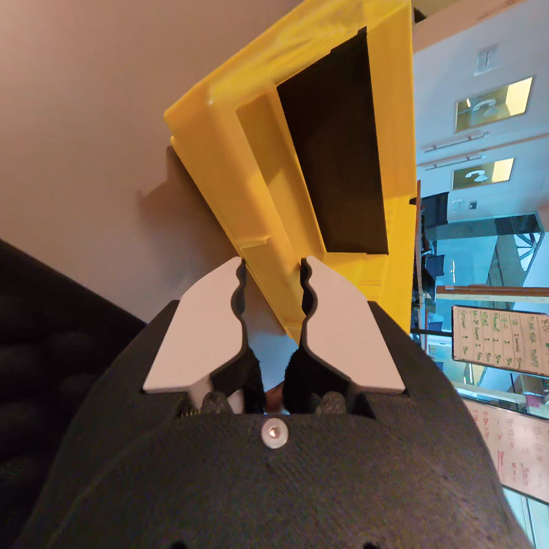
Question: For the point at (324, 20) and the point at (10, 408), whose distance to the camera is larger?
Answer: point at (324, 20)

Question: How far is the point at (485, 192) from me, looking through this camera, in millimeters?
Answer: 4260

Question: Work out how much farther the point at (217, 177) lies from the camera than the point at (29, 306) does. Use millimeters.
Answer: 39

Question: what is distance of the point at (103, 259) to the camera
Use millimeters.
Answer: 100

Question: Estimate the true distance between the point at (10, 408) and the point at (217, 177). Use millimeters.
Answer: 104

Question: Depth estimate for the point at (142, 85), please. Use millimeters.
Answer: 113

